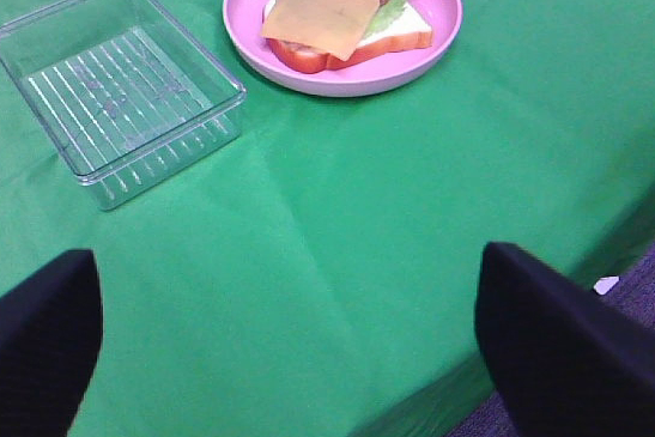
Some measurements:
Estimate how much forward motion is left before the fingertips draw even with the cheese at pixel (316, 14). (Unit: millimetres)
Close to 422 millimetres.

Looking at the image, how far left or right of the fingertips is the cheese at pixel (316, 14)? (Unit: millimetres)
That's 33 millimetres to the right.

